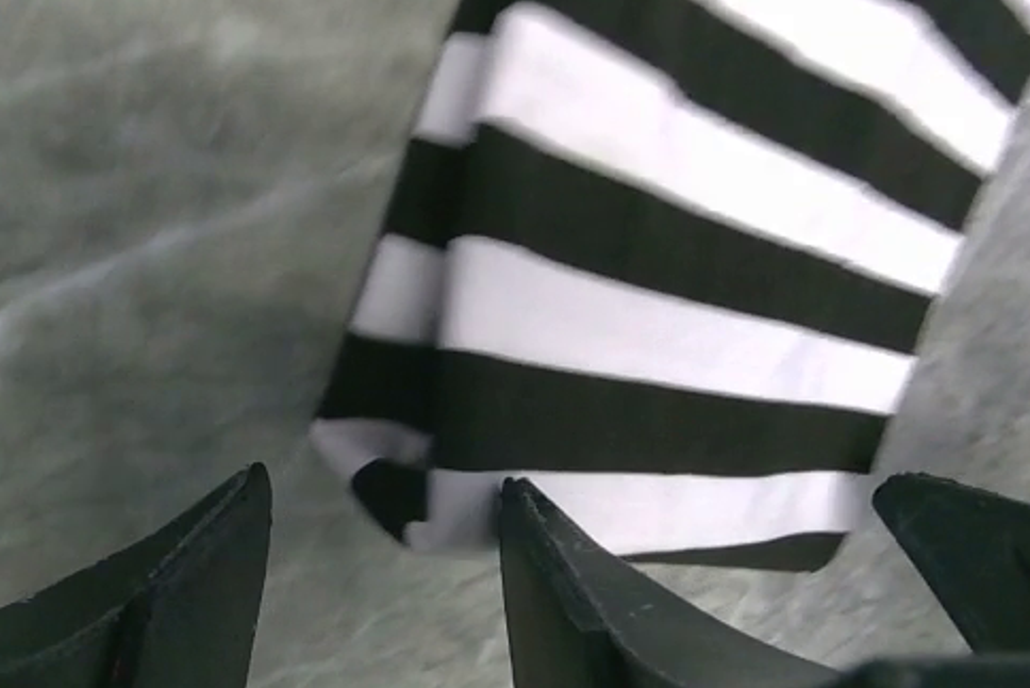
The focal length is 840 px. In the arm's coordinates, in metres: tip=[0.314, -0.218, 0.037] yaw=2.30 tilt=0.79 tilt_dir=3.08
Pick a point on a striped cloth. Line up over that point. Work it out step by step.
Striped cloth: pixel (720, 107)
Going straight down, the gripper lands at: (316, 447)
Gap right in the image ≈ 0.091 m
Gap up in the image ≈ 0.065 m
Image right, in the arm's axes = (cos(yaw), sin(yaw)) = (cos(2.30), sin(2.30)) = (-0.666, 0.746)
Image up, in the arm's axes = (-sin(yaw), cos(yaw)) = (-0.746, -0.666)
Move = gap right × image right + gap up × image up = 0.091 × (-0.666, 0.746) + 0.065 × (-0.746, -0.666) = (-0.109, 0.025) m
Goal = tip + move = (0.314, -0.218) + (-0.109, 0.025) = (0.205, -0.193) m
Length of the move = √((-0.109)² + 0.025²) = 0.112 m
Lined up to begin with (within 0.02 m)? 0.112 ≥ 0.02, so no
